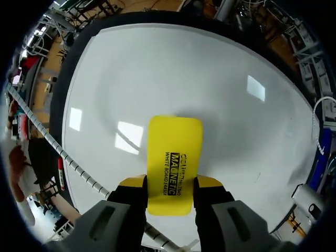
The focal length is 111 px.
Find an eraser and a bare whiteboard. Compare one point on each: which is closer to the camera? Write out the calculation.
Eraser: at (174, 152), depth ≈ 9.3 cm
Bare whiteboard: at (183, 79), depth ≈ 15.3 cm
Comparison: 9.3 < 15.3
Closer: eraser
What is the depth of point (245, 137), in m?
0.150
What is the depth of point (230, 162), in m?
0.155
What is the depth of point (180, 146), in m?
0.093
